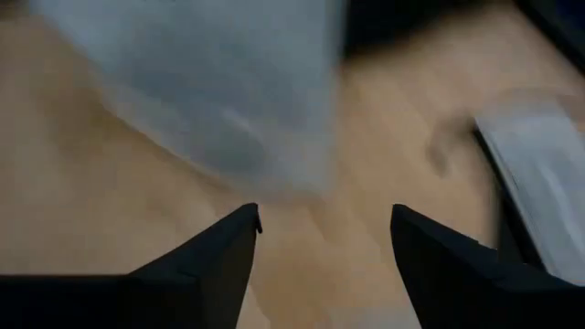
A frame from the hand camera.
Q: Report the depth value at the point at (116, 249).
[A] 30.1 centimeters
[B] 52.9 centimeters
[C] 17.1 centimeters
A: A
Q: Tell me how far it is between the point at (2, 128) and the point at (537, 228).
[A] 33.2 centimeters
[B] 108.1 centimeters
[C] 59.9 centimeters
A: C
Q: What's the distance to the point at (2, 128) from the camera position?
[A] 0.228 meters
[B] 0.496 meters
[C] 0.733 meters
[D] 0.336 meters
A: D
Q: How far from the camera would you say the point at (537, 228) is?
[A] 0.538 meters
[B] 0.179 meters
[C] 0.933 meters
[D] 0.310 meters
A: D
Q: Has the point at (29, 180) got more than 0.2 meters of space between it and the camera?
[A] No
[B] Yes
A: B
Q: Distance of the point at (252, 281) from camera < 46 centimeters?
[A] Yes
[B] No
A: A
